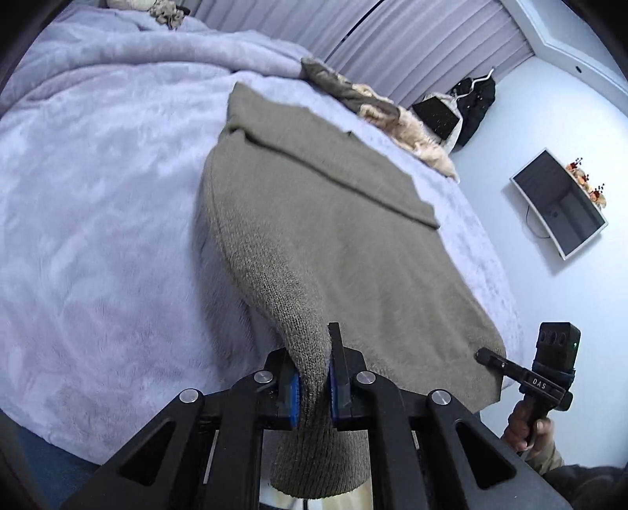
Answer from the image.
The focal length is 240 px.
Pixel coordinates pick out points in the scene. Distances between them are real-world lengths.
range the spot at x=424, y=447 to the spot at x=283, y=412 - 49mm
viewer distance to the spot at x=457, y=133 - 1552mm
olive-brown knitted sweater pixel - x=334, y=243
